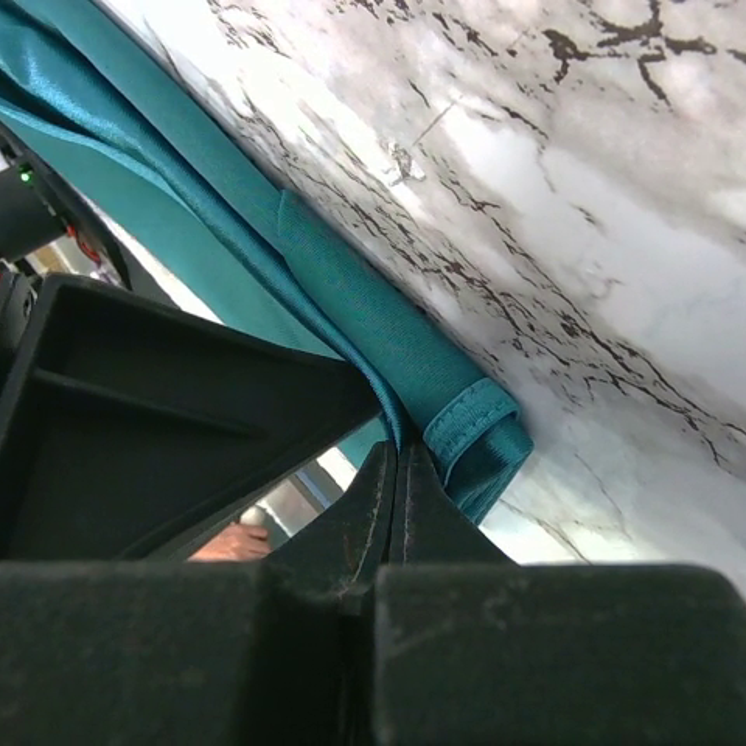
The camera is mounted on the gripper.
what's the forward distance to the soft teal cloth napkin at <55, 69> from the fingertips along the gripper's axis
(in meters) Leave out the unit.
0.094
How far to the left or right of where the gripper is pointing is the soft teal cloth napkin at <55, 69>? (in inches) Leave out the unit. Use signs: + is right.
-3.8
